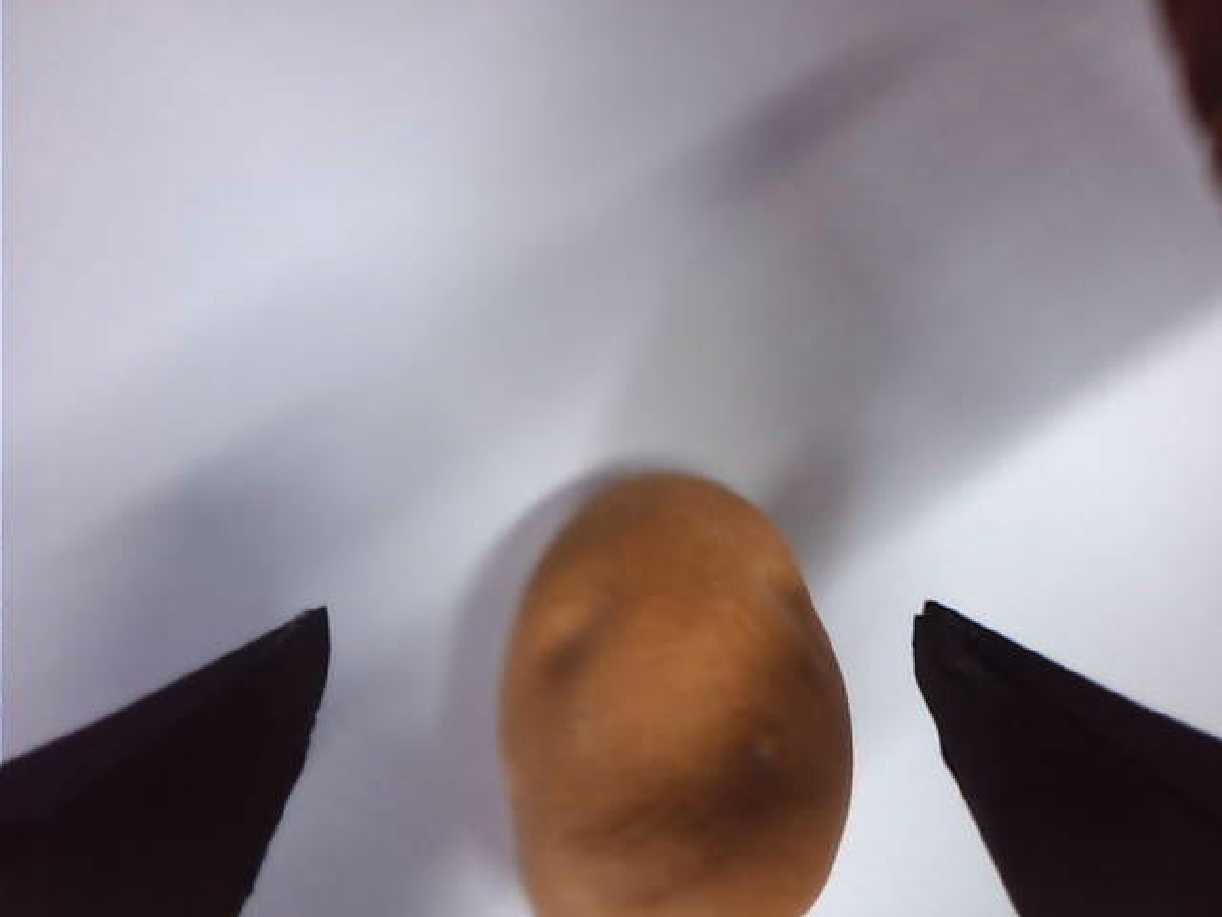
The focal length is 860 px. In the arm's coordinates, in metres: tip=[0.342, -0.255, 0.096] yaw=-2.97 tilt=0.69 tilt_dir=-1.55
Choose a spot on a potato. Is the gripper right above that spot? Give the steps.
Potato: pixel (673, 698)
Going straight down, the gripper lands at: (608, 652)
Gap right in the picture ≈ 0.011 m
Gap up in the picture ≈ -0.008 m
Picture right, in the arm's axes = (cos(yaw), sin(yaw)) = (cos(-2.97), sin(-2.97)) = (-0.985, -0.171)
Picture up, in the arm's axes = (-sin(yaw), cos(yaw)) = (0.171, -0.985)
Move = gap right * picture right + gap up * picture up = 0.011 * (-0.985, -0.171) + (-0.008) * (0.171, -0.985) = (-0.012, 0.006) m
Goal = tip + move = (0.342, -0.255) + (-0.012, 0.006) = (0.330, -0.249) m
Length of the move = sqrt((-0.012)^2 + 0.006^2) = 0.013 m
Lined up (within 0.02 m)? 0.013 < 0.02, so yes
